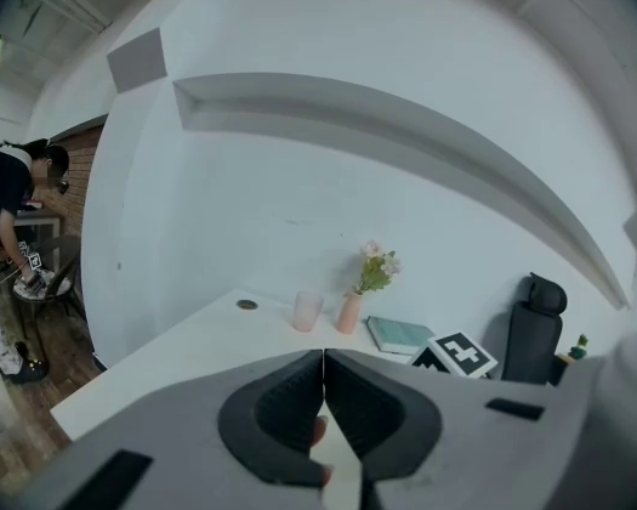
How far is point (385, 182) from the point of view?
1.919 feet

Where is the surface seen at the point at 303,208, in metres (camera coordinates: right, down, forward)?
(-0.050, -0.160, 0.610)

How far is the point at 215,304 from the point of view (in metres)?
0.49

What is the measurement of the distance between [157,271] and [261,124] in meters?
0.77

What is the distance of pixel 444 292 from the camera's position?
2.017 ft

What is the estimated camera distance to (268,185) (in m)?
0.61

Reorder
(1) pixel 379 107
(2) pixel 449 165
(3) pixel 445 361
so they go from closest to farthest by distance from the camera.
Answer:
(3) pixel 445 361, (1) pixel 379 107, (2) pixel 449 165

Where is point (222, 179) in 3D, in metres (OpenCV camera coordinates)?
(-0.360, -0.286, 0.614)

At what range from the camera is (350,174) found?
58.9 cm

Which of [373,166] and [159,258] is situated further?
[159,258]

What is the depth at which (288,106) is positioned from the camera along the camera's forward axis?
1.866ft

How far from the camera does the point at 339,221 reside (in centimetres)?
60.9

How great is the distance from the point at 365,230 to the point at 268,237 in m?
0.34

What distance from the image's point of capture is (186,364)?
254 millimetres

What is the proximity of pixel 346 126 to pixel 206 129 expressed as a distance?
560 mm

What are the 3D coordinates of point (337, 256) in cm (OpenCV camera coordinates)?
(6.7, 0.6, 62.3)

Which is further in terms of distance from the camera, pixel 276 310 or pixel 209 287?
pixel 209 287

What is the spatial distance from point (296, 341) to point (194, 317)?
0.27 m

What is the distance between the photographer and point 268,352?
365mm

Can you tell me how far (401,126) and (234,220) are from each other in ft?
2.26

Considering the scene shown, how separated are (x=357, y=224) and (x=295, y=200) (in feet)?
0.74

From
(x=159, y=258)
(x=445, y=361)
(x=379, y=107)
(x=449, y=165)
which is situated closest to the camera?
(x=445, y=361)

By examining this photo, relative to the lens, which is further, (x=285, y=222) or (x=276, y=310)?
(x=285, y=222)
